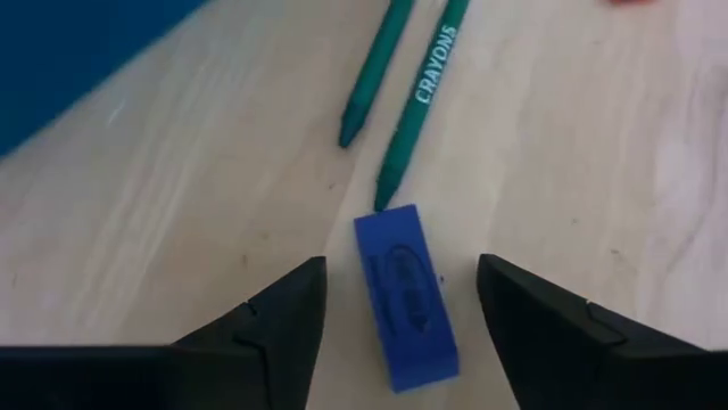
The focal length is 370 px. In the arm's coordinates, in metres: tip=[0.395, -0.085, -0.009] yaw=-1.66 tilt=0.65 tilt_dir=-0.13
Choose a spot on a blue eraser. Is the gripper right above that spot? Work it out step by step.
Blue eraser: pixel (406, 294)
Going straight down, the gripper lands at: (402, 269)
Error right in the image ≈ 0.001 m
Error up in the image ≈ -0.007 m
Image right, in the arm's axes = (cos(yaw), sin(yaw)) = (cos(-1.66), sin(-1.66)) = (-0.089, -0.996)
Image up, in the arm's axes = (-sin(yaw), cos(yaw)) = (0.996, -0.089)
Move = error right × image right + error up × image up = 0.001 × (-0.089, -0.996) + (-0.007) × (0.996, -0.089) = (-0.007, 0.000) m
Goal = tip + move = (0.395, -0.085) + (-0.007, 0.000) = (0.388, -0.085) m
Distance to move = √((-0.007)² + 0.000²) = 0.007 m
Lined up (within 0.02 m)? 0.007 < 0.02, so yes
